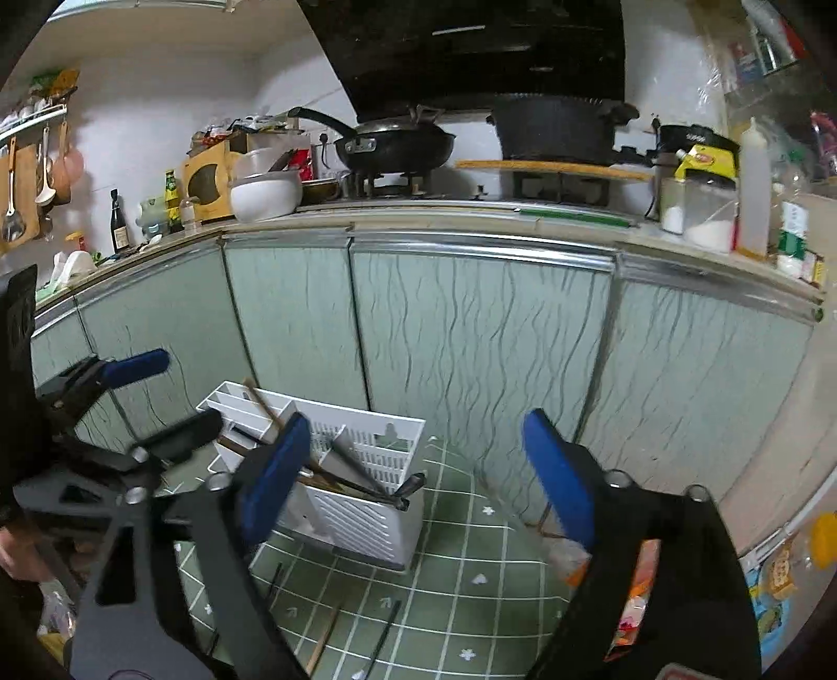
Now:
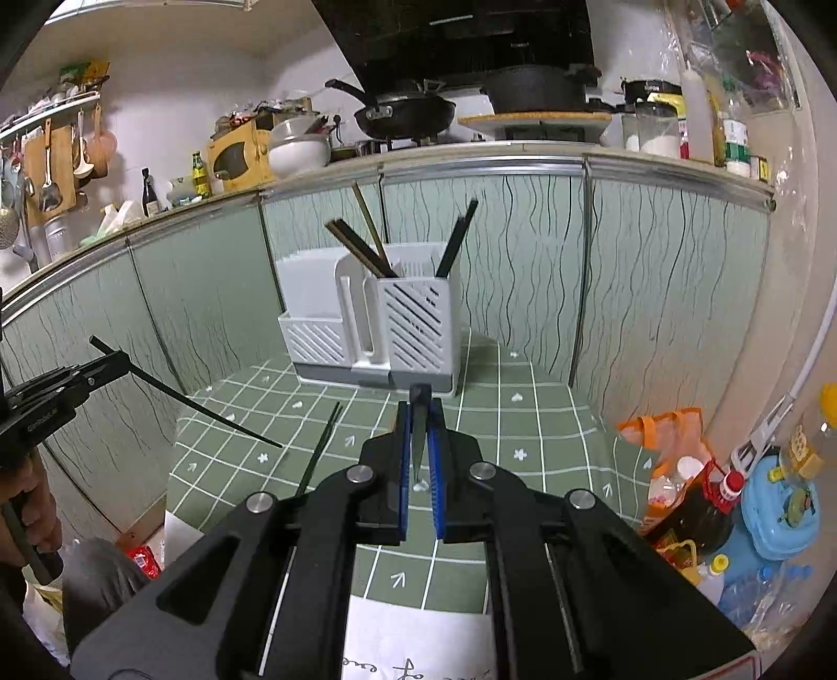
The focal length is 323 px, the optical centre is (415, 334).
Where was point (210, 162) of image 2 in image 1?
[184, 182]
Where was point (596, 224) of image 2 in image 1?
[617, 336]
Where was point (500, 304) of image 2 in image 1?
[485, 409]
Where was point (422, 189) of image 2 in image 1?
[400, 264]
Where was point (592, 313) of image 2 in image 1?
[592, 431]
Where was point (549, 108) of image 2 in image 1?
[572, 157]
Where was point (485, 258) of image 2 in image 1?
[472, 358]
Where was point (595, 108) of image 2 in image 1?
[627, 159]
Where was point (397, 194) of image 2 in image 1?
[369, 265]
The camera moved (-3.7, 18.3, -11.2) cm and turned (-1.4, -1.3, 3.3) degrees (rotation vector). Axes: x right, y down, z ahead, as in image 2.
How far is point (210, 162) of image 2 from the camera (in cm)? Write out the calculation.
Match in image 1: (184, 182)
Lens distortion: too large to triangulate
Depth ≈ 108.1 cm
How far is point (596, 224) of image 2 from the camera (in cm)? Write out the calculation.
Match in image 1: (617, 336)
Lens distortion: too large to triangulate
Depth ≈ 50.5 cm
